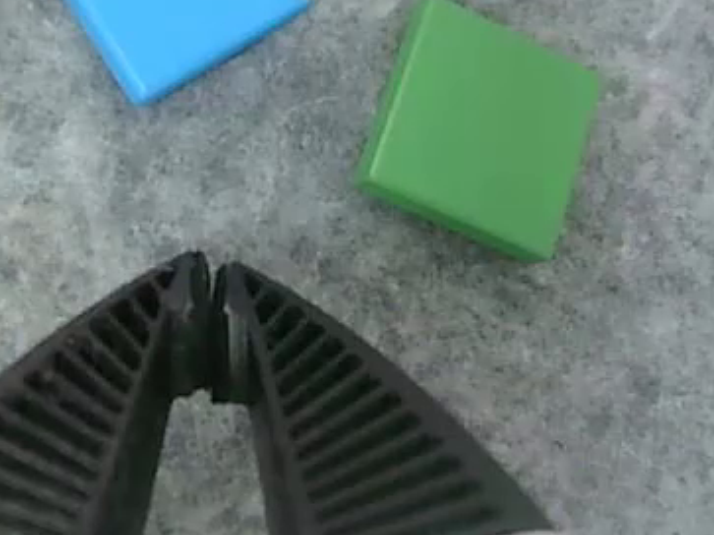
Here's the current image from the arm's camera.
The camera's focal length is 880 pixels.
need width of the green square Probably around 0.036 meters.
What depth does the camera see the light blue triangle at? The depth is 0.144 meters.
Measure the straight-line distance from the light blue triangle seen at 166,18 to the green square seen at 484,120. My estimate is 0.057 meters.
